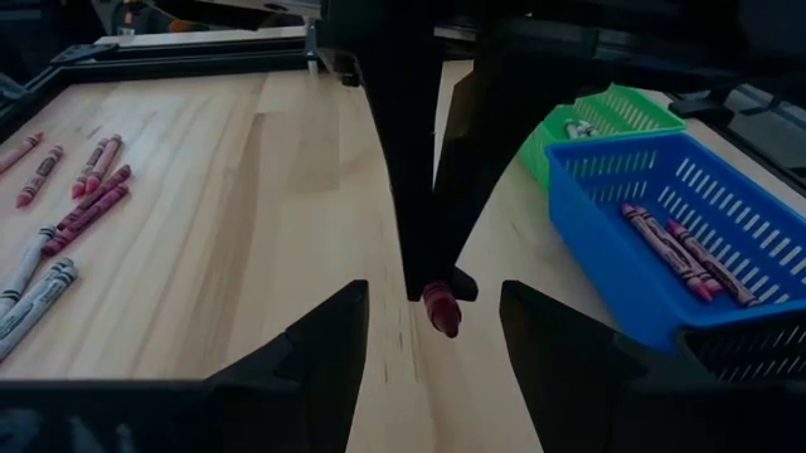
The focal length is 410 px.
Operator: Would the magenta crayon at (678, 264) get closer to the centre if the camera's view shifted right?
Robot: yes
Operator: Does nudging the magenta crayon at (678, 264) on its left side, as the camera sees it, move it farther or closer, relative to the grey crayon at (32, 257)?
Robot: farther
